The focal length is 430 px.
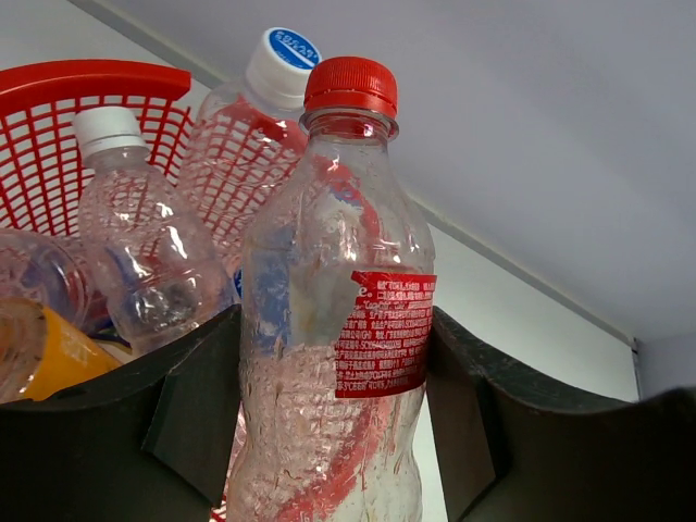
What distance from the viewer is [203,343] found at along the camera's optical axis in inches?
4.13

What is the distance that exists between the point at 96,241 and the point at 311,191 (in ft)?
0.48

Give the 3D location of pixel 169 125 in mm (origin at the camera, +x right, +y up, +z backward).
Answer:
(-113, 88, -262)

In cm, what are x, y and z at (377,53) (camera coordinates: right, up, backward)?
(3.1, 24.4, -48.4)

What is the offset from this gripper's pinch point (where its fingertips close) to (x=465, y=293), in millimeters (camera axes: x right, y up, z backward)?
(176, -22, -482)

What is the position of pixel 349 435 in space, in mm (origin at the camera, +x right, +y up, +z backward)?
(0, -44, -112)

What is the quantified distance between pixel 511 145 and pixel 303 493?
534 mm

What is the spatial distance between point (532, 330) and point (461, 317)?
6.21 inches

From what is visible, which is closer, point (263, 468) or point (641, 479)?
point (641, 479)

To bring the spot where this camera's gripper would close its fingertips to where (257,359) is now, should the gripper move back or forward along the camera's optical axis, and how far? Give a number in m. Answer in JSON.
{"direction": "back", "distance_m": 0.033}

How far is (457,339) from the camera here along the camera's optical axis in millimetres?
108

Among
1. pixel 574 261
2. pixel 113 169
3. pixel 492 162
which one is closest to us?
pixel 113 169

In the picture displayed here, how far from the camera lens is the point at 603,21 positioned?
40.9 cm

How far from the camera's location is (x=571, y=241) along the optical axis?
2.194 feet

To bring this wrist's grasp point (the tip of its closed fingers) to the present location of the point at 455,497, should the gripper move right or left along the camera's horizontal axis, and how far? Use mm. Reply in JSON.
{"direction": "right", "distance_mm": 31}

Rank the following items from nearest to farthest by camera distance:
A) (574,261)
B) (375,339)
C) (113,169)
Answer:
(375,339)
(113,169)
(574,261)

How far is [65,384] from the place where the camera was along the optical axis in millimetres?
134

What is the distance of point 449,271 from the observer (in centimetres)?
63.0

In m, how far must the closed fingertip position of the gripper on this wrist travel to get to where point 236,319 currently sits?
0.04

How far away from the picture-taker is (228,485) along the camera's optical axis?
13.0 cm

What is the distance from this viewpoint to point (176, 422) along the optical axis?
86 mm

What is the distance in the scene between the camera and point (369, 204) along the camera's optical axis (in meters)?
0.12

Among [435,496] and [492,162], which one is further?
[492,162]

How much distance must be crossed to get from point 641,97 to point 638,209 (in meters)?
0.18

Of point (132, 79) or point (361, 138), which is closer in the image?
point (361, 138)

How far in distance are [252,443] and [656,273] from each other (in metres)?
0.78

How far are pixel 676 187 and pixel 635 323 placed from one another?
0.37m
